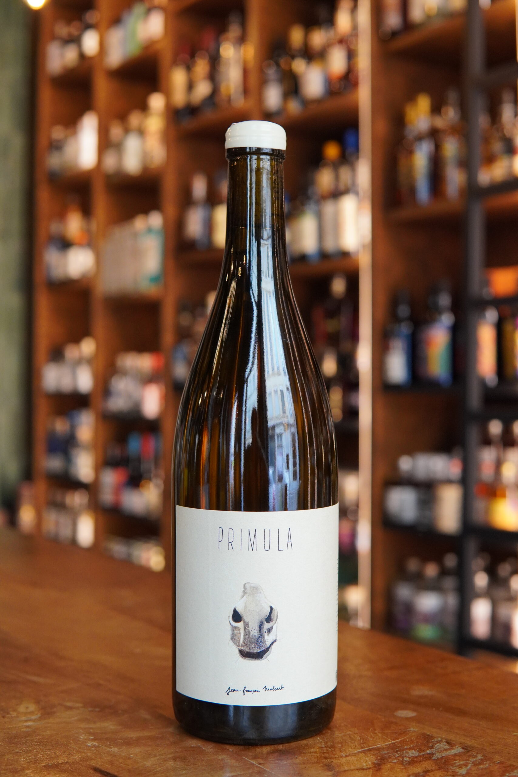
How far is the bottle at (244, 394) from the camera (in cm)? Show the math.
Edge pixels: (256, 119), (252, 743)
True span ≈ 31.3 cm
Span in pixels = √((256 − 252)² + (743 − 119)²) = 624 px
Focal length ≈ 970 px
Distance from the camera = focal length × true span ÷ span in pixels = 970 × 31.3 ÷ 624 = 48.7 cm
